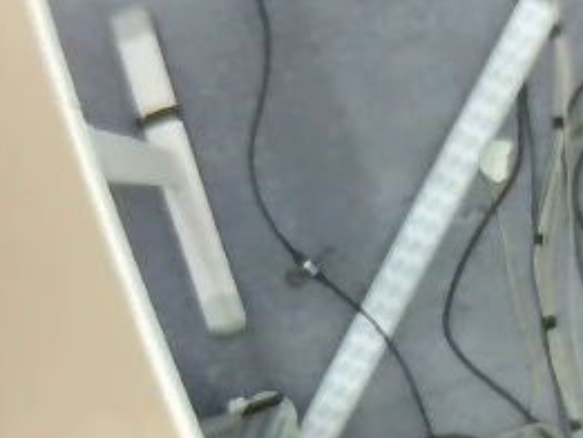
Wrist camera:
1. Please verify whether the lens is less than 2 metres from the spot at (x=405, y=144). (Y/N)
Y
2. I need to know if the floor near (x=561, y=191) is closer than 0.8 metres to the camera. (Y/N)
N
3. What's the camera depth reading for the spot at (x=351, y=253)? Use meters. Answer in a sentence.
I'd estimate 1.23 metres.
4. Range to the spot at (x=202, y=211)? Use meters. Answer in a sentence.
The depth is 1.23 metres.
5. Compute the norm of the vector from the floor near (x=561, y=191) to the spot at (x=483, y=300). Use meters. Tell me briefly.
Around 0.21 metres.
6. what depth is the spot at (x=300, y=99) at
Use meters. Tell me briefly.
1.23 metres.
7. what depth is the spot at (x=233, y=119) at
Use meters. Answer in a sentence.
Its depth is about 1.24 metres.
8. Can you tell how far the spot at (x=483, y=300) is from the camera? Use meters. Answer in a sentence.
The depth is 1.21 metres.
